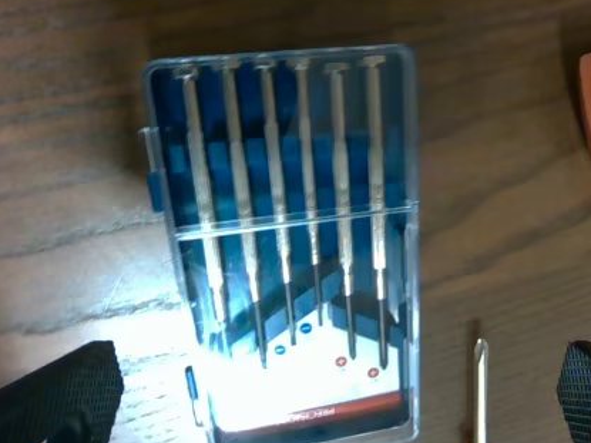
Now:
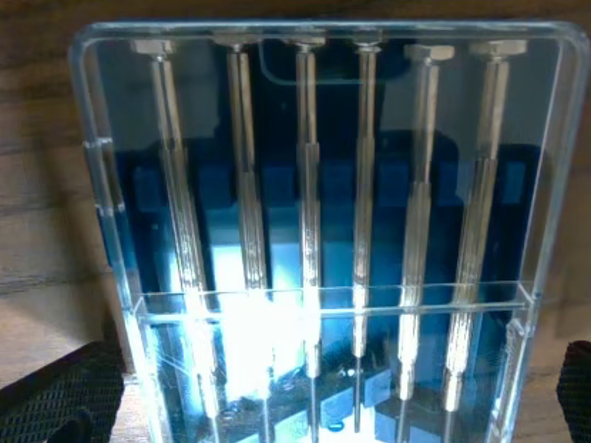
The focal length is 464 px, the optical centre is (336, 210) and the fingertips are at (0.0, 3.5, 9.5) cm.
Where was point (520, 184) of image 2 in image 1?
[397, 141]
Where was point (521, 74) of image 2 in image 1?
[385, 75]
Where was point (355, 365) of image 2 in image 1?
[314, 271]
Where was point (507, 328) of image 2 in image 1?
[405, 234]
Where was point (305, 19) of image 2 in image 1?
[262, 51]
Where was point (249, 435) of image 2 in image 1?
[248, 332]
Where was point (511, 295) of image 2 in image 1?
[403, 203]
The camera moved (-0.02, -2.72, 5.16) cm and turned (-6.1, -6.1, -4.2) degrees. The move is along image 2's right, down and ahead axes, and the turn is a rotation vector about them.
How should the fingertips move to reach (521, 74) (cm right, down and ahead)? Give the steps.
Same point in image 1: (385, 75)
Lens distortion: small
Without the rotation = (385, 75) rotated by (6.1, 6.1, 4.2) degrees = (451, 22)
Disparity in x = 451 − 521 = -70 px
Pixels from centre = 451 − 336 = 115 px
Depth = (focal length × move right − pixels from centre × move ahead) ÷ disparity = (464 × (-0.02) − 115 × 5.16) ÷ (-70) = (-9.28 − 593.4) ÷ (-70) = -602.68 ÷ (-70) = 8.6 cm
Right of the camera = (x − centre x) × depth ÷ focal length = (521 − 336) × 8.6 ÷ 464 = 3.4 cm
Down from the camera = (y − centre y) × depth ÷ focal length = (74 − 210) × 8.6 ÷ 464 = -2.5 cm
Offset = (right, down, depth) − fingertips = (3.4, -2.5, 8.6) − (0.0, 3.5, 9.5) = (3.4, -6.0, -0.9) cm
Would closing now pinch that exact spot? no
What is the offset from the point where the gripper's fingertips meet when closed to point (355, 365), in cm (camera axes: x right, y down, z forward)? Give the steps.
Same point in image 1: (314, 271)
Lens distortion: small
Without the rotation = (314, 271) rotated by (6.1, 6.1, 4.2) degrees = (361, 221)
Disparity in y = 221 − 365 = -144 px
Pixels from centre = 221 − 210 = 11 px
Depth = (focal length × move down − pixels from centre × move ahead) ÷ disparity = (464 × (-2.72) − 11 × 5.16) ÷ (-144) = (-1262.08 − 56.76) ÷ (-144) = -1318.84 ÷ (-144) = 9.2 cm
Right of the camera = (x − centre x) × depth ÷ focal length = (355 − 336) × 9.2 ÷ 464 = 0.4 cm
Down from the camera = (y − centre y) × depth ÷ focal length = (365 − 210) × 9.2 ÷ 464 = 3.1 cm
Offset = (right, down, depth) − fingertips = (0.4, 3.1, 9.2) − (0.0, 3.5, 9.5) = (0.4, -0.4, -0.3) cm
Would closing now pinch that exact spot? yes
